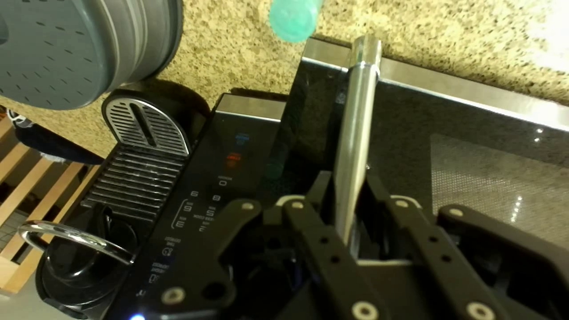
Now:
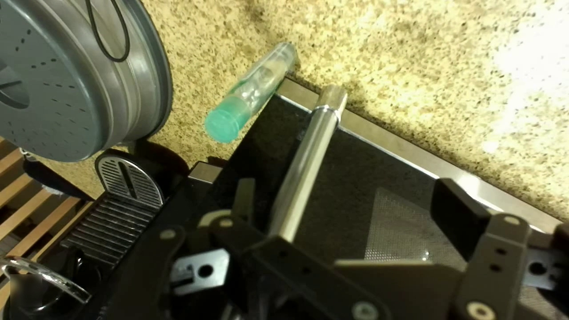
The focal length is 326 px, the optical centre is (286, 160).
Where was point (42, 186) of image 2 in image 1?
[41, 155]
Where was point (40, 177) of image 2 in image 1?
[37, 143]
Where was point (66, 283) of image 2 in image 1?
[102, 243]
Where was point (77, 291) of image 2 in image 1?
[115, 251]
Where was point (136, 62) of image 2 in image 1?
out of view
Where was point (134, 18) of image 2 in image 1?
out of view
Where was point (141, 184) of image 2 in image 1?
[159, 128]
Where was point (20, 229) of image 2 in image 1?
[25, 205]
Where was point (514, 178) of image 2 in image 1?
out of view
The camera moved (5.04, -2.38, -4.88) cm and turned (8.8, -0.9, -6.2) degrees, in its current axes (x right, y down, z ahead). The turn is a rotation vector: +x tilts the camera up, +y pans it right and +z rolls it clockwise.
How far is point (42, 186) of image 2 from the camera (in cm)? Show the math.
Match in image 1: (41, 155)
Lens distortion: small
With the camera's turn undone = (41, 155) rotated by (-8.8, 0.9, 6.2) degrees = (47, 179)
Disparity in y = 179 - 186 = -7 px, too small to triangulate
Estimated depth: about 90.6 cm
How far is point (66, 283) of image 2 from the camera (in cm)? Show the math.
Match in image 1: (102, 243)
Lens distortion: small
With the camera's turn undone = (102, 243) rotated by (-8.8, 0.9, 6.2) degrees = (89, 276)
Disparity in x = 89 - 66 = 23 px
Pixels from centre = 89 - 286 = -197 px
Depth = (focal length * move right - pixels from centre * move ahead) / disparity = (326 * 5.04 - (-197) * (-4.88)) / 23 = (1643.04 - 961.36) / 23 = 681.68 / 23 = 29.6 cm
